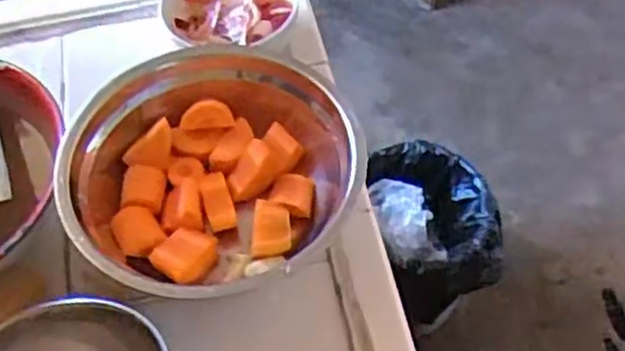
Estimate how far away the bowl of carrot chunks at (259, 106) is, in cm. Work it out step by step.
Edge pixels: (54, 171), (364, 171)
True size ≈ 22.6 cm
Size in the image = 364 - 54 = 310 px
Focal length ≈ 750 px
Depth = focal length * true size / size in the image = 750 * 22.6 / 310 = 54.7 cm
